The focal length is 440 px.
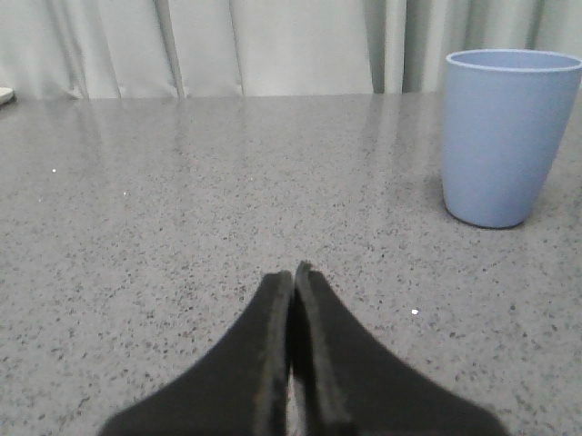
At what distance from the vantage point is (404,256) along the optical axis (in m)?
0.27

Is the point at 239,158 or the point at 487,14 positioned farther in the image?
the point at 487,14

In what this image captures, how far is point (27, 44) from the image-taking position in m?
0.64

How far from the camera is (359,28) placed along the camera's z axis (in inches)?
24.78

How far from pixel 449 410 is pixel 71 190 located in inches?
14.89

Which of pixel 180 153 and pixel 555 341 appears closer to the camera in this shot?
pixel 555 341

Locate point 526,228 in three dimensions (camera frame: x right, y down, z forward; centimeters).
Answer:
(15.8, 2.1, 30.2)

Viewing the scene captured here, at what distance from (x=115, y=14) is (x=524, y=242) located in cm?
58.1

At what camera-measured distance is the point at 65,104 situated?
2.134 feet

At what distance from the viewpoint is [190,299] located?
24.1cm

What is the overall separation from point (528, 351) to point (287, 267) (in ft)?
0.42

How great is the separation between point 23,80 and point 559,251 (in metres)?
0.71

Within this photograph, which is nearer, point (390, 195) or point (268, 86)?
point (390, 195)

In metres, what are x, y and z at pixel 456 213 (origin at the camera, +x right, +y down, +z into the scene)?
(0.115, 0.011, 0.312)

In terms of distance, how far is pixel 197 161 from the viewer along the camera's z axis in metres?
0.43

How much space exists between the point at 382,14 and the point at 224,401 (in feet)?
2.15

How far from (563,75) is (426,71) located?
1.485ft

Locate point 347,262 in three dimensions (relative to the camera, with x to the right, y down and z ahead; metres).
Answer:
(0.034, 0.039, 0.269)

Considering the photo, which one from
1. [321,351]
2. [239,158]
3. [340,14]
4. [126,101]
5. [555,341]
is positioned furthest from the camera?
[126,101]

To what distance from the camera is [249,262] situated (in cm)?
27.2

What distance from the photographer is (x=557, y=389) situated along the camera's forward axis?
18.4 cm

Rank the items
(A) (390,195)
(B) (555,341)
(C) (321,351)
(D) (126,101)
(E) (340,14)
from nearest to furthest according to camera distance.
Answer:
(C) (321,351), (B) (555,341), (A) (390,195), (E) (340,14), (D) (126,101)

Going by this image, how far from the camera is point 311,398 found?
0.08m
